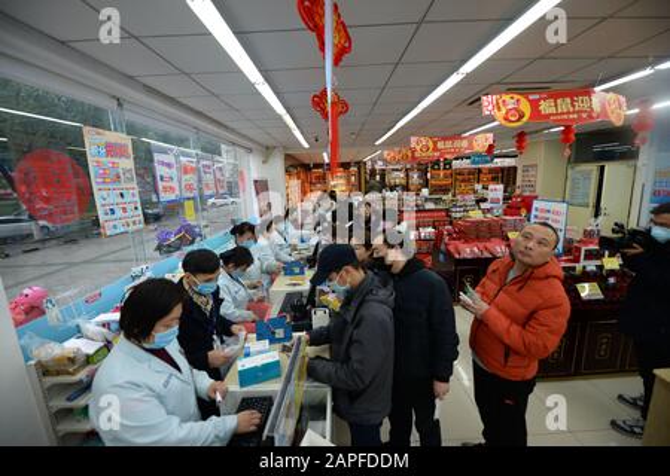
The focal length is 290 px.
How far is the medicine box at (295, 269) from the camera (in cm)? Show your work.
Edges: (282, 269), (305, 267)
Real size ~ 29.9 cm
Size in the image = sqrt((305 - 282)**2 + (269 - 267)**2) = 23 px
Depth = focal length * real size / size in the image = 290 * 29.9 / 23 = 377.0 cm
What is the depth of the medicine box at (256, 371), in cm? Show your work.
Edges: (237, 374), (281, 363)
Real size ~ 26.3 cm
Size in the image = sqrt((281 - 237)**2 + (374 - 363)**2) = 45 px
Depth = focal length * real size / size in the image = 290 * 26.3 / 45 = 169.5 cm
